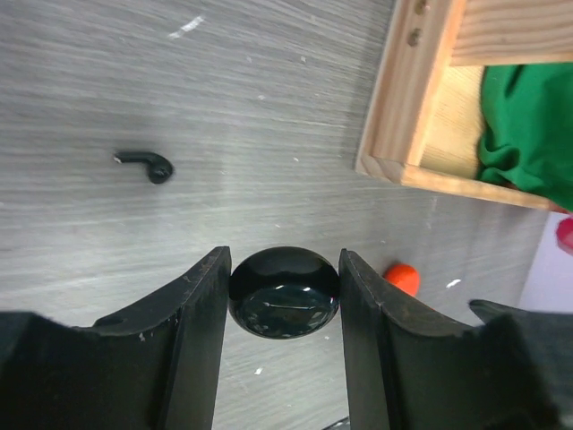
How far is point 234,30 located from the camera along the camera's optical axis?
21.0 centimetres

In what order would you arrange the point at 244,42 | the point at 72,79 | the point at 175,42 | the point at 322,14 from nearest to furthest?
the point at 72,79 → the point at 175,42 → the point at 244,42 → the point at 322,14

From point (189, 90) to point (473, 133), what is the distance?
321 mm

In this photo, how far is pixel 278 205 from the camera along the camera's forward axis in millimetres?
268

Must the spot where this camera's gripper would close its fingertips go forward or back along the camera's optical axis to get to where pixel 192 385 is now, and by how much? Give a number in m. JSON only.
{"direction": "back", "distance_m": 0.061}

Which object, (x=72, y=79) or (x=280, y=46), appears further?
(x=280, y=46)

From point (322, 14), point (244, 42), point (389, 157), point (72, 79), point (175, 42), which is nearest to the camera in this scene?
point (72, 79)

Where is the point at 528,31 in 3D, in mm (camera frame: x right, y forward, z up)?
(148, 213, 113)

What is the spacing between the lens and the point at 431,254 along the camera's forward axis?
1.380 ft

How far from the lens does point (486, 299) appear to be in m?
0.56

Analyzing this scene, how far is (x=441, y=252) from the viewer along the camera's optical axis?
434 mm

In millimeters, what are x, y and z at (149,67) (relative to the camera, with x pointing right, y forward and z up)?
(-75, 190, 81)

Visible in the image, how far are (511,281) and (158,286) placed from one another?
61.3 centimetres

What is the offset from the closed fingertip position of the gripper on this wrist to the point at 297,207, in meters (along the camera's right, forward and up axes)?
(0.011, 0.130, 0.024)

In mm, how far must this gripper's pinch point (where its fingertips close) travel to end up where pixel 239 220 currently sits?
108

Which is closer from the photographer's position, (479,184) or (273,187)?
(273,187)

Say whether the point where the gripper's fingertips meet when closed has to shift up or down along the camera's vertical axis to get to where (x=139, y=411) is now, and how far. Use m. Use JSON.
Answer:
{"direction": "down", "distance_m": 0.019}

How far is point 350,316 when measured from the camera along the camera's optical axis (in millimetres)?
111

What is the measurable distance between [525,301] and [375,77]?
2.057 feet

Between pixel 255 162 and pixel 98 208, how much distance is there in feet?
0.34

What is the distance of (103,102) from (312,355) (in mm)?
282

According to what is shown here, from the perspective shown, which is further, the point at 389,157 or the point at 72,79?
the point at 389,157

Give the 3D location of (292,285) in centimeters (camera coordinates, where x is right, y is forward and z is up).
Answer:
(0.2, 13.6, -2.6)

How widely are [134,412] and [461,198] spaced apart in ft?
1.43

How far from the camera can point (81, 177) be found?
0.19m

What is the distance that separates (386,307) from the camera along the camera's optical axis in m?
0.08

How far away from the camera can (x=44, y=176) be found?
0.18m
